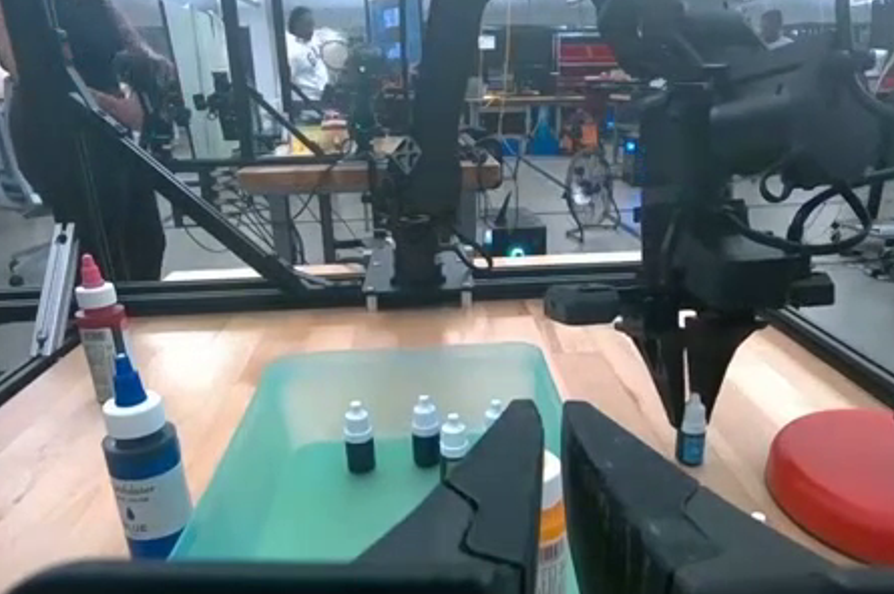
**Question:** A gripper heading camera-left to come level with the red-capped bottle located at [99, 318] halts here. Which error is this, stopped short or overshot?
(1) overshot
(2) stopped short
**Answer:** 2

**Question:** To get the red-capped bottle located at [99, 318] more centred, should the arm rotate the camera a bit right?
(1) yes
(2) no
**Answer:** 2

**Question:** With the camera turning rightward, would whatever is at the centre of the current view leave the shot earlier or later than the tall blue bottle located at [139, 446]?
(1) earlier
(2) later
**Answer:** 2

